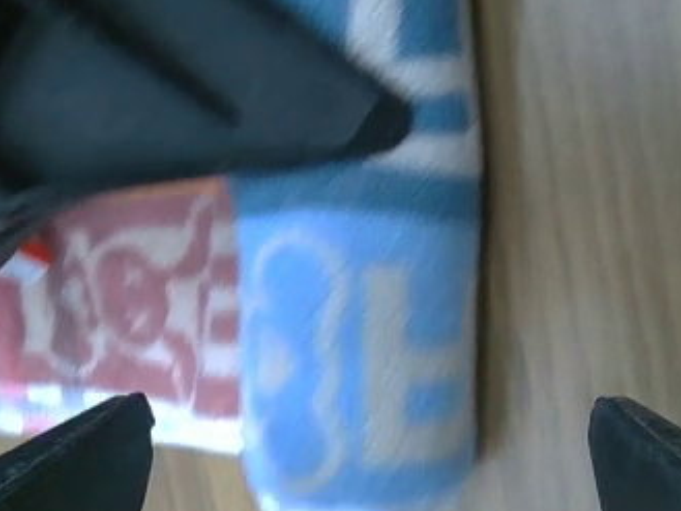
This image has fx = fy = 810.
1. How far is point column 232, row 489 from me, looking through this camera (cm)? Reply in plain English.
The distance between the lens and point column 232, row 489 is 24.9 cm.
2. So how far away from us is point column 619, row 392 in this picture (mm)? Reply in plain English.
Point column 619, row 392 lies at roughly 181 mm from the camera.
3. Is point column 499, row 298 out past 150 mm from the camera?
yes
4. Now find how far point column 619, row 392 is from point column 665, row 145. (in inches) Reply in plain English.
A string stretched from point column 665, row 145 to point column 619, row 392 would measure 2.2 in.
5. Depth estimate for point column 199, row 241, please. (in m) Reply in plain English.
Point column 199, row 241 appears at a camera distance of 0.242 m.
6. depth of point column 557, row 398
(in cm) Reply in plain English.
Point column 557, row 398 lies at roughly 18.9 cm from the camera.
